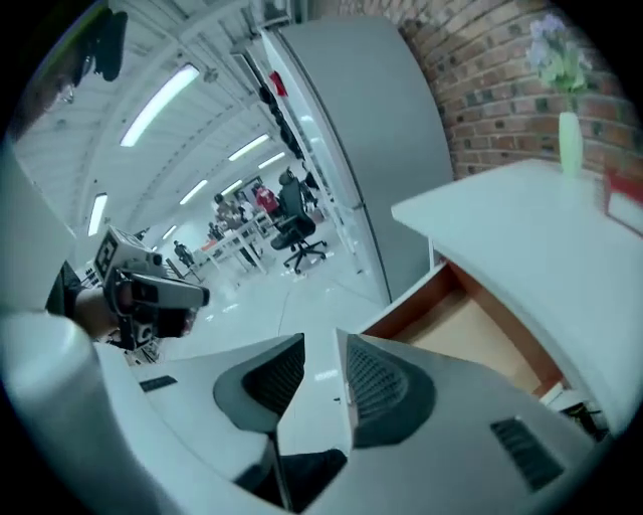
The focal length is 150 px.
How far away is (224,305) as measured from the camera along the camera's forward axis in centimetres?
210.8

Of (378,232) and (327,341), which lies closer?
(378,232)

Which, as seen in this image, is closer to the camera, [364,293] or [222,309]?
[364,293]

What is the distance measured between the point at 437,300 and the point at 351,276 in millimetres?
1146

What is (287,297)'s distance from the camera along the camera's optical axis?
1.62 metres

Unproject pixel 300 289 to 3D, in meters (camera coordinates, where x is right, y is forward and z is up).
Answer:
(-0.249, 1.644, -0.335)

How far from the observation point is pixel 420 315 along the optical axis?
0.34 meters

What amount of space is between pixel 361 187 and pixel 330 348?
0.99m

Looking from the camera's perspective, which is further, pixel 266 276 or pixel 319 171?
pixel 266 276

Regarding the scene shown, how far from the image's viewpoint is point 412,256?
75.9cm

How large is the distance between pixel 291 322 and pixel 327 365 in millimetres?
540

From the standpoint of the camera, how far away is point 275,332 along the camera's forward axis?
1.27 m

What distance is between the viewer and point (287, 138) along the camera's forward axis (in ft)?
3.52

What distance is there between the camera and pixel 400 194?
603 millimetres

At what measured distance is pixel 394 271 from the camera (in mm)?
788

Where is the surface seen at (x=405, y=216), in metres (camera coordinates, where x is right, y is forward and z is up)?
(0.137, 0.233, 0.071)

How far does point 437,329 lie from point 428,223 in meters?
0.27
